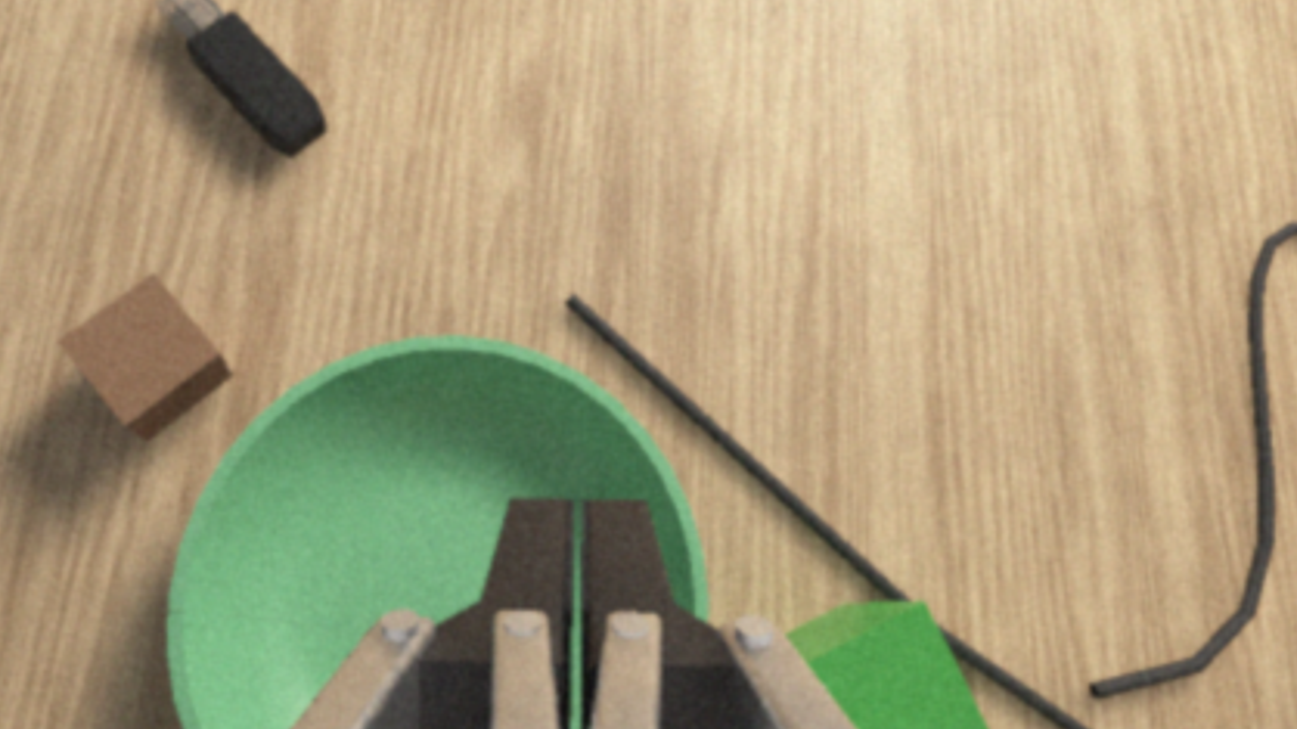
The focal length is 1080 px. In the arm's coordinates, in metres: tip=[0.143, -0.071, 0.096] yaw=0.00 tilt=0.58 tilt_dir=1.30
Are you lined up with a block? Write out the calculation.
Block: at (147, 358)
Spot straight below the gripper: (518, 574)
Error right in the image ≈ -0.084 m
Error up in the image ≈ 0.042 m
Image right, in the arm's axes = (cos(yaw), sin(yaw)) = (cos(0.00), sin(0.00)) = (1.000, 0.000)
Image up, in the arm's axes = (-sin(yaw), cos(yaw)) = (0.000, 1.000)
Move = error right × image right + error up × image up = -0.084 × (1.000, 0.000) + 0.042 × (0.000, 1.000) = (-0.084, 0.042) m
Goal = tip + move = (0.143, -0.071) + (-0.084, 0.042) = (0.059, -0.029) m
Distance to move = √((-0.084)² + 0.042²) = 0.094 m
Lined up (within 0.02 m)? 0.094 ≥ 0.02, so no
